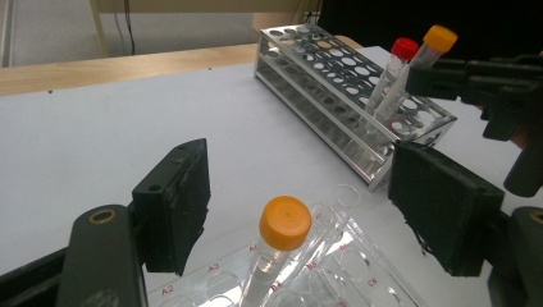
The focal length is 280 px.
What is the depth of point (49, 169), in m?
0.249
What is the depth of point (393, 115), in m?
0.276
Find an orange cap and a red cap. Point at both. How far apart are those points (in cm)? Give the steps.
Orange cap: pixel (286, 220), depth ≈ 11.3 cm
Red cap: pixel (404, 49), depth ≈ 25.0 cm
Offset across the image ≈ 16.7 cm
Depth offset = 25.0 − 11.3 = 13.7 cm
Straight-line distance = √(offset across the image² + depth offset²) = √(16.7² + 13.7²) = 21.6 cm
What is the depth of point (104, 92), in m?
0.338
